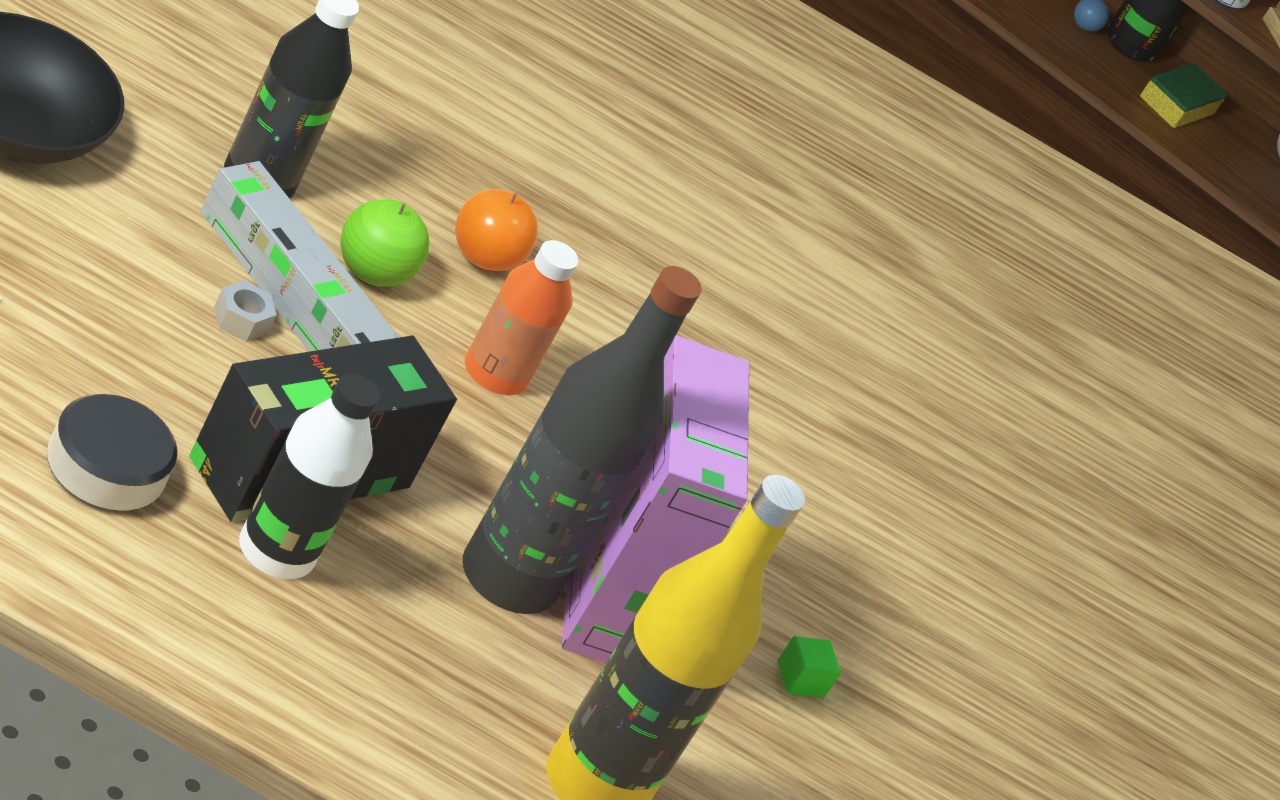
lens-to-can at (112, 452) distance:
2.26 m
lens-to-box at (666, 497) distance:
2.25 m
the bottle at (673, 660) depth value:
2.15 m
